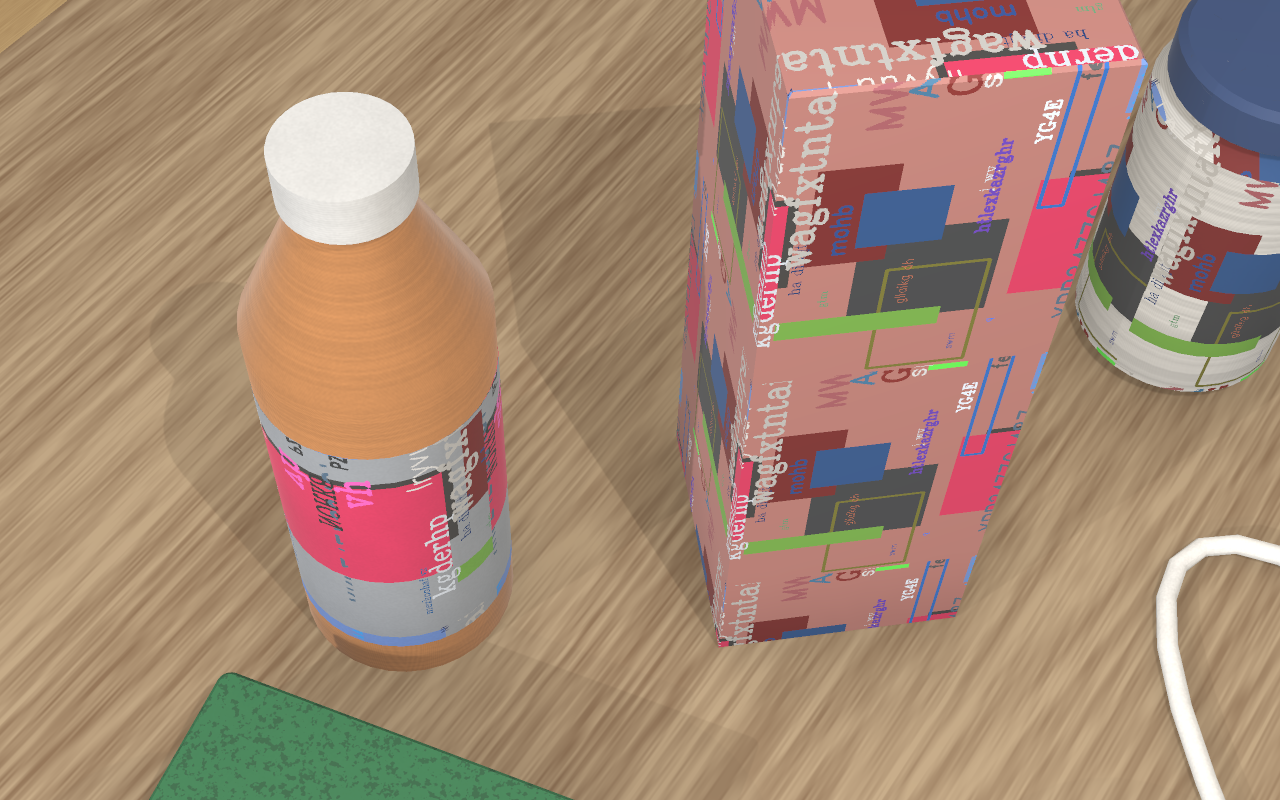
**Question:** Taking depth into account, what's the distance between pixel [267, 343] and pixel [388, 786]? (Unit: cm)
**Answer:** That's roughly 12.2 cm.

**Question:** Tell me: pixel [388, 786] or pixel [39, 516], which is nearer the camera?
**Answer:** Pixel [388, 786] is in front.

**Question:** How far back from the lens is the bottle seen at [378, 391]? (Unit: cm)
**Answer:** Depth: 38.7 cm.

